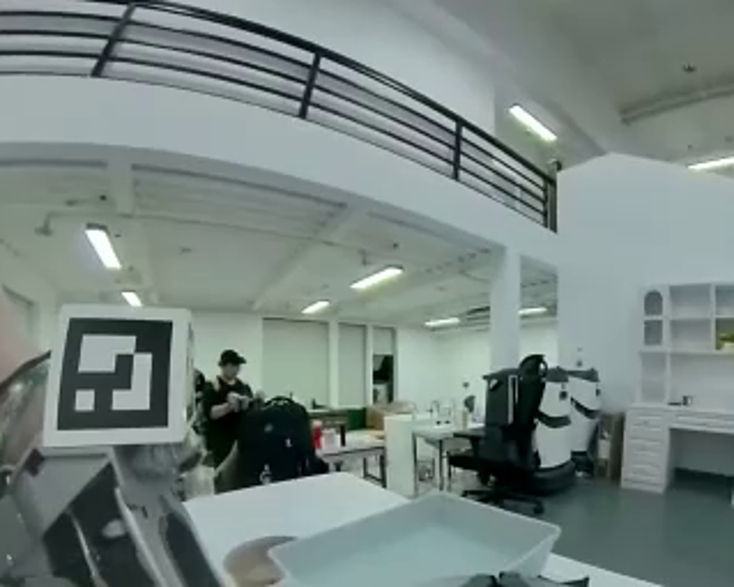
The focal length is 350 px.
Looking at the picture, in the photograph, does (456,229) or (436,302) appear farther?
(436,302)

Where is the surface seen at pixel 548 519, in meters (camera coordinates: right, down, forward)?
(1.147, 1.494, 1.766)

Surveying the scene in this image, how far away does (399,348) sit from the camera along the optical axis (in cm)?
653.2

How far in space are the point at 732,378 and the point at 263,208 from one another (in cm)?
456.9

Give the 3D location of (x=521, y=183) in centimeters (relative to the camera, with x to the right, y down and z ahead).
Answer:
(183.0, -149.7, 425.9)

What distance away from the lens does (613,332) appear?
2.85 m

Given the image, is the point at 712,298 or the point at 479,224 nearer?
the point at 712,298

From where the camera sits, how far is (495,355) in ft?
10.94

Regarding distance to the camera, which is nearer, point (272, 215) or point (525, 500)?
point (525, 500)

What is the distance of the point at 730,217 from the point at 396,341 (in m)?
5.45

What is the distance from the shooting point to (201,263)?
5123 mm

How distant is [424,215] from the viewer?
3103 millimetres

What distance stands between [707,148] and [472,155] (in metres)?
5.37

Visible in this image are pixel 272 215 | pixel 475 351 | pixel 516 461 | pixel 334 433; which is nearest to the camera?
pixel 516 461

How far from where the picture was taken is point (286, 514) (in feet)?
2.19

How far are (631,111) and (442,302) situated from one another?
4895 millimetres

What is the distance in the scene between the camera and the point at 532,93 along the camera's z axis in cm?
445.6

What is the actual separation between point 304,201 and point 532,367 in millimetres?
2550

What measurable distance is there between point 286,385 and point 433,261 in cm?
378.1

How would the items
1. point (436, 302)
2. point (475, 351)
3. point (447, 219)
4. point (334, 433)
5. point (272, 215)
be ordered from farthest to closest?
point (475, 351), point (436, 302), point (272, 215), point (447, 219), point (334, 433)

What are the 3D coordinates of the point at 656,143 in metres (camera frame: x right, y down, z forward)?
(5.195, -3.433, 5.403)

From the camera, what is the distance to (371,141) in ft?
10.57

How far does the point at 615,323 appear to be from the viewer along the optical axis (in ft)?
9.37
